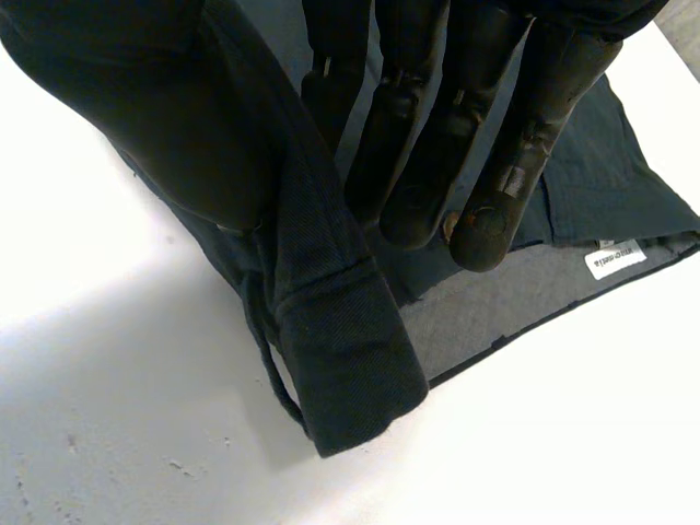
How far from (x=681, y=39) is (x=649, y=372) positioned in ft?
1.858

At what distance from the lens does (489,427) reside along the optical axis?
198 mm

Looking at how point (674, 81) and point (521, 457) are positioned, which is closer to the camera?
point (521, 457)

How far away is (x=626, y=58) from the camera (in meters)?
0.474

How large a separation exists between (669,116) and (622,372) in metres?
0.361

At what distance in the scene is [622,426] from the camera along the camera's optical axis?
23.3 cm

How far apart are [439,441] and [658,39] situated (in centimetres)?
66.1

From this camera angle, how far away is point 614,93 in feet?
1.337

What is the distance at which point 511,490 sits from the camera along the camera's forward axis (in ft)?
0.625

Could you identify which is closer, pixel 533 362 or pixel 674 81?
pixel 533 362

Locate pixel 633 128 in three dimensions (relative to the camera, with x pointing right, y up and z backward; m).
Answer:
(0.270, 0.122, -0.400)

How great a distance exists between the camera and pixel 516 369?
217mm

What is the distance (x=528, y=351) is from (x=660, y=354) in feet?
0.379

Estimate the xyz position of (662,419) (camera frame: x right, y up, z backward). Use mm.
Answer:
(184, -94, -249)

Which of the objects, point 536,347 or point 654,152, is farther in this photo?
point 654,152

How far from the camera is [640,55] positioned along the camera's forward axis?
19.92 inches

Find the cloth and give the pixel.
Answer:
[350,361]

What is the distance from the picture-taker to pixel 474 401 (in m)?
0.200
